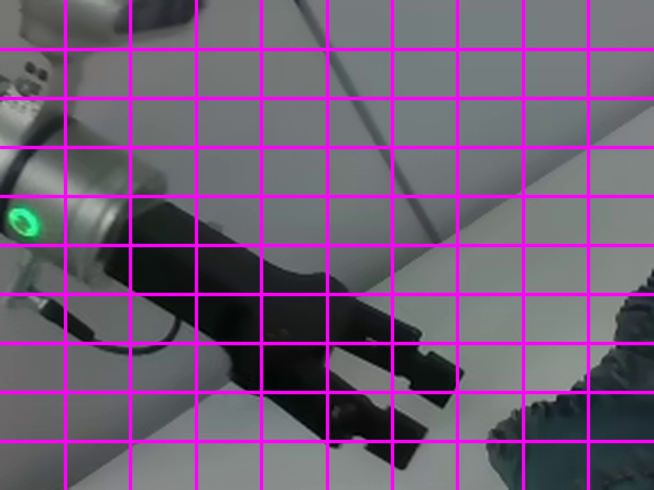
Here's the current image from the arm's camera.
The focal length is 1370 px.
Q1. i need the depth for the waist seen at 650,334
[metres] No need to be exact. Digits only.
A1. 0.61

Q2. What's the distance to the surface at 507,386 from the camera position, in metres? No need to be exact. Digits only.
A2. 0.69

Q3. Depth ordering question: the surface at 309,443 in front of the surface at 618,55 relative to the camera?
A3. Yes

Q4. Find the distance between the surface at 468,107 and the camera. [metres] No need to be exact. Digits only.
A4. 0.91

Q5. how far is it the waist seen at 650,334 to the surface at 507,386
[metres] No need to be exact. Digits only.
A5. 0.11

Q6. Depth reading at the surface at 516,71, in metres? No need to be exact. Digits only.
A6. 0.91

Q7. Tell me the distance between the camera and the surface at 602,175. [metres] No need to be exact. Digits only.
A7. 0.86

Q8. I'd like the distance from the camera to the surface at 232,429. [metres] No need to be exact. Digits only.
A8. 0.82

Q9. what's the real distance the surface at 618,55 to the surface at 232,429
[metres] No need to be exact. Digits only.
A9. 0.36

